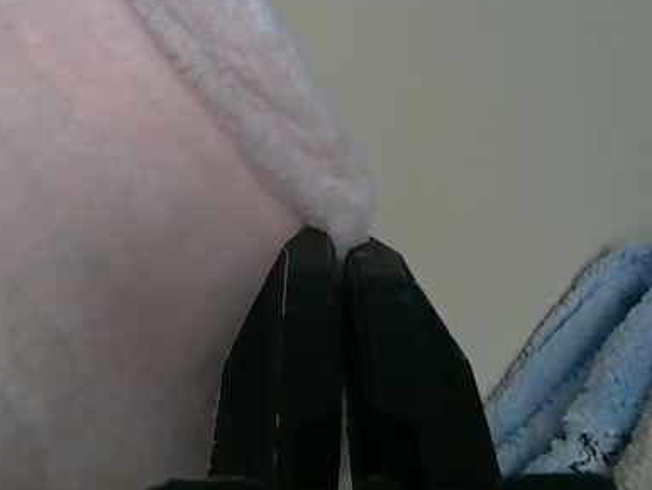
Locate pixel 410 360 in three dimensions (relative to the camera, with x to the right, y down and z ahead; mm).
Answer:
(11, 15, 92)

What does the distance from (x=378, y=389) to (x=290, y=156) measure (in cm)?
6.7

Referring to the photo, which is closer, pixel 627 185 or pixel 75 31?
pixel 75 31

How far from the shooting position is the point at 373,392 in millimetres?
86

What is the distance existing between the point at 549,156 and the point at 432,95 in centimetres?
5.1

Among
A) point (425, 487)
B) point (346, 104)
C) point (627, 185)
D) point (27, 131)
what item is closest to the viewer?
point (425, 487)

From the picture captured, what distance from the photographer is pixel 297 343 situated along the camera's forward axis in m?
0.095

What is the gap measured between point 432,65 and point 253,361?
0.423ft

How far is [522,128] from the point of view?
0.215 m

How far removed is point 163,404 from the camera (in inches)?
5.30

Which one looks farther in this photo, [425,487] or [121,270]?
[121,270]

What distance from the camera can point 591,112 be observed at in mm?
238

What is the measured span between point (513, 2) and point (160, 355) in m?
0.163

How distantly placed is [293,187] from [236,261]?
20 mm

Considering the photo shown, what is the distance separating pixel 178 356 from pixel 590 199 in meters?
0.157

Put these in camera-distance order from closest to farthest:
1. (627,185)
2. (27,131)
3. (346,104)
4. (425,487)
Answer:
(425,487), (27,131), (346,104), (627,185)

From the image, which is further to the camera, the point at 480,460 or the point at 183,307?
the point at 183,307

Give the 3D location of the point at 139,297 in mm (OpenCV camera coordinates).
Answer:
(-37, 10, 132)

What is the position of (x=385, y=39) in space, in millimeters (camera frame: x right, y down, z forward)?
(16, -57, 186)

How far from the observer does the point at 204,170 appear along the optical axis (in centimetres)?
13.7

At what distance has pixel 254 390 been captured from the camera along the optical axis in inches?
3.54

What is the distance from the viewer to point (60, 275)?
12.4 centimetres

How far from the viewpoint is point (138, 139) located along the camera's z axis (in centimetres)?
13.1
